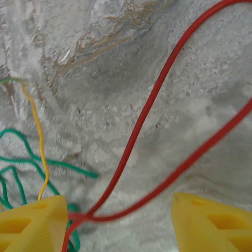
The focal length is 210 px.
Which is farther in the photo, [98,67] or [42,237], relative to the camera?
[98,67]

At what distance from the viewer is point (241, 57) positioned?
0.092 m

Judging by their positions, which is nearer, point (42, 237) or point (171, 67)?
point (42, 237)

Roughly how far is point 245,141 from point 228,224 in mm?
38

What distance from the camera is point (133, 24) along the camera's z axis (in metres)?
0.112

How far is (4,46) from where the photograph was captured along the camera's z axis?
15.9 centimetres

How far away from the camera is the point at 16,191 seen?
168mm

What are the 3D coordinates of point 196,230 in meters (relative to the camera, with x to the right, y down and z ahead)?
(0.023, 0.034, 0.067)

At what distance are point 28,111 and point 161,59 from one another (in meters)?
0.107

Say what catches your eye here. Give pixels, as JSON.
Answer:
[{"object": "red wire", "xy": [143, 116]}]

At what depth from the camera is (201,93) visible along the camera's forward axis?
0.100 meters

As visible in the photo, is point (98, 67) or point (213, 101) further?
point (98, 67)

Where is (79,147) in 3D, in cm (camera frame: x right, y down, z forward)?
(-3.1, 1.4, 13.5)

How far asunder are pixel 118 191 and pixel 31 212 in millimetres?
60

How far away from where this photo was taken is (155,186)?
0.373ft

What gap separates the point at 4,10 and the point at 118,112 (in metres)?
0.128

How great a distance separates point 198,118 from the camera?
101 millimetres

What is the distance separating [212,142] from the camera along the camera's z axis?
99 mm
